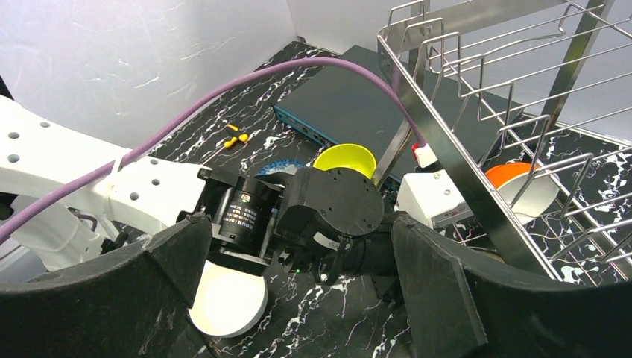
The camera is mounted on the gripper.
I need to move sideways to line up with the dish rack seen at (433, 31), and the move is 4.4in to the right.
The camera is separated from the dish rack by 11.0in.
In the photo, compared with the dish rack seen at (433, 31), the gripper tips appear lower.
